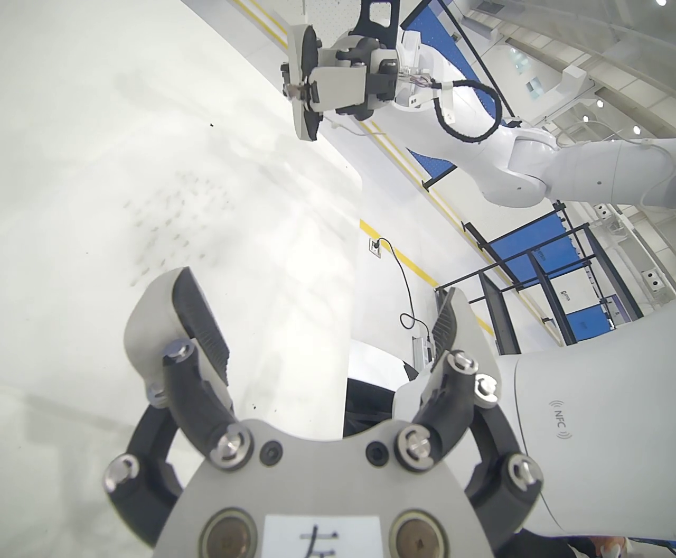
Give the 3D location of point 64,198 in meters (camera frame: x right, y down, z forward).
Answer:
(-0.201, -0.061, 0.178)

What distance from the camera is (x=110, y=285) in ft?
0.588

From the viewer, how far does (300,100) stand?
5.71 inches

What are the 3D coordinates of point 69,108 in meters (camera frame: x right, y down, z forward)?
(-0.231, -0.152, 0.202)

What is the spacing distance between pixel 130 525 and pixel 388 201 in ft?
8.609

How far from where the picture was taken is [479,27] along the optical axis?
4.290m

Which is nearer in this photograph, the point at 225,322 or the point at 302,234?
the point at 225,322

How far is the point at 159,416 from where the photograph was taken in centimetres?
7.3

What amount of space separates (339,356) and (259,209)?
210 mm

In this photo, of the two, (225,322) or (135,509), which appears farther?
(225,322)

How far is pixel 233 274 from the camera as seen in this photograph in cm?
25.4

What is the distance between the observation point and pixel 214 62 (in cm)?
37.0

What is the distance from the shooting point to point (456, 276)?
2.888 meters

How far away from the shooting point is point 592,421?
229 mm

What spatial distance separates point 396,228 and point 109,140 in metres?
2.295

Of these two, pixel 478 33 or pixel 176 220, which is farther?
pixel 478 33

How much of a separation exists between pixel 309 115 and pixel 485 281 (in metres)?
2.274

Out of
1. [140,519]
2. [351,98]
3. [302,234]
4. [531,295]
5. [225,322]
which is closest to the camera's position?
[140,519]

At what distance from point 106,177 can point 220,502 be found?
0.263 metres

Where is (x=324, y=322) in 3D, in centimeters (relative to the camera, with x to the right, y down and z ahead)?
(-0.6, 5.5, 32.0)

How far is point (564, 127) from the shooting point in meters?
4.113

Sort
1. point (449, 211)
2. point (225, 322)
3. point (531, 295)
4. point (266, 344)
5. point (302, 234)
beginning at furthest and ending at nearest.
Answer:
1. point (531, 295)
2. point (449, 211)
3. point (302, 234)
4. point (266, 344)
5. point (225, 322)

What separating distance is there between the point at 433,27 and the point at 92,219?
316.0 centimetres
